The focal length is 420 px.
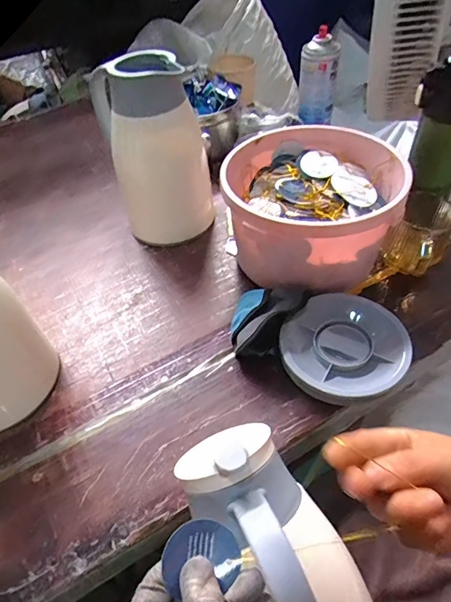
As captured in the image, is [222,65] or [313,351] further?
[222,65]

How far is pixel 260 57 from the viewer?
116.5 cm

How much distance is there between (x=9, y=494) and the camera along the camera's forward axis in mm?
410

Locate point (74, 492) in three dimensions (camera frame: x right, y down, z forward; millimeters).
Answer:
(-148, 187, 406)

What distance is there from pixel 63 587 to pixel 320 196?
49.6cm

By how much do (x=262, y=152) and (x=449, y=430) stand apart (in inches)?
18.19

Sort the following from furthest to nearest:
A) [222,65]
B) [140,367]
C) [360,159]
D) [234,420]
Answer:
[222,65] → [360,159] → [140,367] → [234,420]

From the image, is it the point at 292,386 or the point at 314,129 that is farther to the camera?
the point at 314,129

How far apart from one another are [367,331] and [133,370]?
273 millimetres

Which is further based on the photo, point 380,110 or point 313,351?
point 380,110

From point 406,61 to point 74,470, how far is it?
0.734 metres

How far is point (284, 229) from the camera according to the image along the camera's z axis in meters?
0.444

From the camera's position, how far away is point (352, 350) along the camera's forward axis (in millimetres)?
461

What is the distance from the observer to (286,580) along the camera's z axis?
25.7cm

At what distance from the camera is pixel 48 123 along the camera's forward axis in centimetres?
96.7

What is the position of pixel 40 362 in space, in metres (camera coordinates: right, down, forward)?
(-0.205, 0.068, 0.461)

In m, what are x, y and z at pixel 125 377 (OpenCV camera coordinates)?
(-0.118, 0.090, 0.491)

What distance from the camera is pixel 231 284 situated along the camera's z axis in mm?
585

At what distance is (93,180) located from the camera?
0.788 metres

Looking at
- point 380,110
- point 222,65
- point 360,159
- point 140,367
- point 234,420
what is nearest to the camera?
point 234,420

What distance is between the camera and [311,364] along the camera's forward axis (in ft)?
1.484

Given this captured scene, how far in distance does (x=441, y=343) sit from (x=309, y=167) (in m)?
0.280

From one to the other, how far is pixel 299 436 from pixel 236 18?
1.136m
